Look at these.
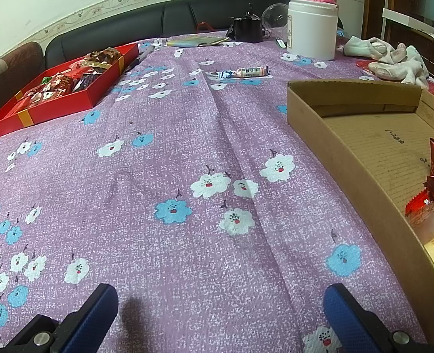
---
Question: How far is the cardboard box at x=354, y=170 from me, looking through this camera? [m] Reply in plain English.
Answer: Approximately 0.125 m.

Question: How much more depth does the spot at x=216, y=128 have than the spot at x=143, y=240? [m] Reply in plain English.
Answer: It's 0.072 m deeper.

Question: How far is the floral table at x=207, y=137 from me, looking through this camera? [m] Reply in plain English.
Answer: It's about 0.201 m away.

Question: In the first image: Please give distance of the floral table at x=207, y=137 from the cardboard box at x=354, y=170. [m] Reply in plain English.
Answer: I'd say 0.118 m.

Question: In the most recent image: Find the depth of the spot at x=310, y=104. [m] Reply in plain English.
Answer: It's 0.202 m away.

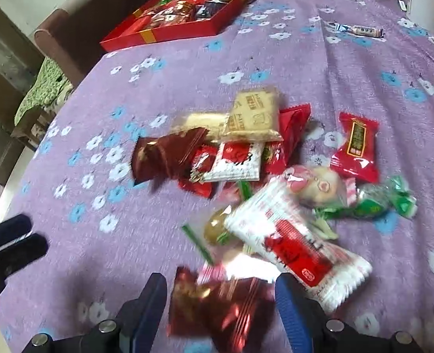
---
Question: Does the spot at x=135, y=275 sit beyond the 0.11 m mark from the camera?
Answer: yes

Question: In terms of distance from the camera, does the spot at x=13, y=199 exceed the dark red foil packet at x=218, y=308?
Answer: yes

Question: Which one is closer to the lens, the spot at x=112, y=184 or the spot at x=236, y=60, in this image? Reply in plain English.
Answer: I'd say the spot at x=112, y=184.

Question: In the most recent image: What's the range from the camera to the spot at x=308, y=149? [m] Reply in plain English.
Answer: It's 0.183 m away.

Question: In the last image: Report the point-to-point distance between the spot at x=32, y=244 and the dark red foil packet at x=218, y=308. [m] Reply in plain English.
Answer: Around 0.132 m.

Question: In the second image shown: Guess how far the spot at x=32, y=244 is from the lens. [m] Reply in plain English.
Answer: Somewhere near 0.127 m.

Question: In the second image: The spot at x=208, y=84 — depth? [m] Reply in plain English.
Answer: Maybe 0.263 m.

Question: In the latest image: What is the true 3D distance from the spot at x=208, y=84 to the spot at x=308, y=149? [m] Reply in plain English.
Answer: The distance is about 0.140 m.

